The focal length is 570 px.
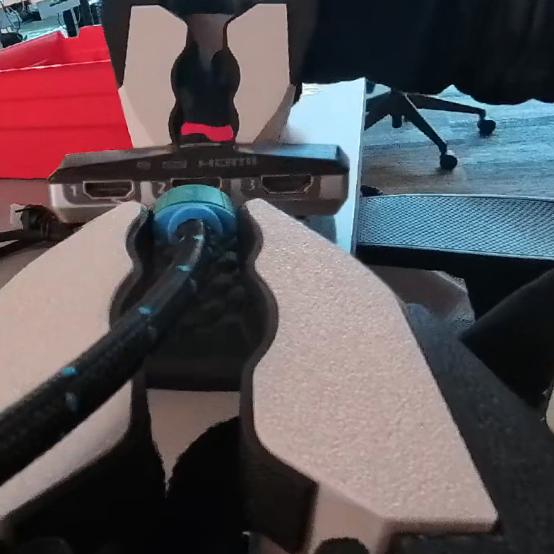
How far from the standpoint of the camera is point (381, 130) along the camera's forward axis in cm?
260.5

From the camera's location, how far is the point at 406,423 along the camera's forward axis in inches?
3.07

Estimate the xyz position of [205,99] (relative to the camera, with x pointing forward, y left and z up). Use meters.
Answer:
(0.287, 0.039, 0.092)

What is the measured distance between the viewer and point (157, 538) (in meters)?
0.189

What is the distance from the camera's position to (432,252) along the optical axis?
1.413 ft

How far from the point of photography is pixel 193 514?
0.196 metres

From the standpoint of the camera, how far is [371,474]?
0.071m

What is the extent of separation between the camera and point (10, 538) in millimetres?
60

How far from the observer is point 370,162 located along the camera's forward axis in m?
2.320

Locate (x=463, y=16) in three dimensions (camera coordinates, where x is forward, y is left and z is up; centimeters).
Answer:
(35.7, -10.9, 15.9)

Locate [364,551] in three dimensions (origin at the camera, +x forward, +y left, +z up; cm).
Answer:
(6.3, -0.8, -2.8)

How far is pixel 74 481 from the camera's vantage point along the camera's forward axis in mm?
65
